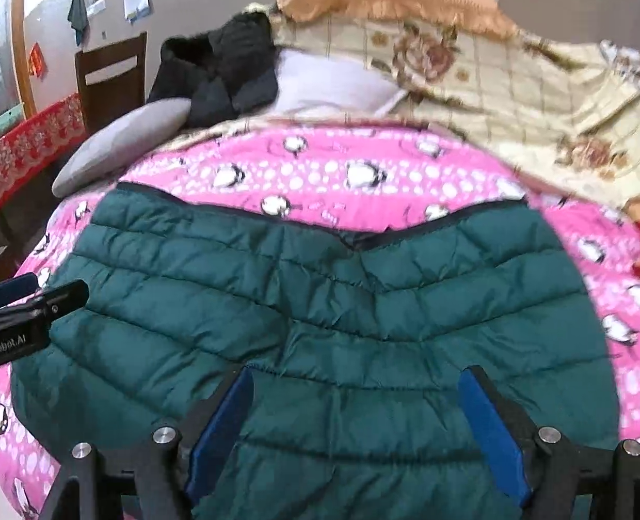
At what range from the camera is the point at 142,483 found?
0.050 m

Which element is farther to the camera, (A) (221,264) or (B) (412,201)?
(B) (412,201)

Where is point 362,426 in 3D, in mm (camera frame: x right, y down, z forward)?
(18, 75, 129)

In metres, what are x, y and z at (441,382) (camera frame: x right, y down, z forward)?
(0.063, 0.064, 0.150)

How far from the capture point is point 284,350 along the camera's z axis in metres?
0.170

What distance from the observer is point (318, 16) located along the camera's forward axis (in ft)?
2.488

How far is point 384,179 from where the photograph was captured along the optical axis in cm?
38.7

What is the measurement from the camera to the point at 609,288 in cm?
26.3

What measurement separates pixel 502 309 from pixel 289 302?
134 millimetres

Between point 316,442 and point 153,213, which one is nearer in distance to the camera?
point 316,442

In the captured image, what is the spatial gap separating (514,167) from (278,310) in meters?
0.484

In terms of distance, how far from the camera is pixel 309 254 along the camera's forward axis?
231 millimetres

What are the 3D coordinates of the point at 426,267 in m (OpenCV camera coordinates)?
(0.078, 0.005, 0.225)

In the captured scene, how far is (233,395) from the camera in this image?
0.089 metres

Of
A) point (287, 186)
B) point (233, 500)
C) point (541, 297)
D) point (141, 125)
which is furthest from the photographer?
point (141, 125)

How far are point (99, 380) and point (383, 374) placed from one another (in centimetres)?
16.5

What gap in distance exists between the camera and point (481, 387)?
0.084m

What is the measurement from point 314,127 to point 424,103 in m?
0.450

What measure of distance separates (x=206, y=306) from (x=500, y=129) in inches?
35.42

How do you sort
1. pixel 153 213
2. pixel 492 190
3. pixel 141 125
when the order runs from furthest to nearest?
pixel 141 125
pixel 492 190
pixel 153 213

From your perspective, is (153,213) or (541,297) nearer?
(541,297)

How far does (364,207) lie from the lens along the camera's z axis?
1.184 feet

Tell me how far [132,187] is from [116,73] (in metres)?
1.178
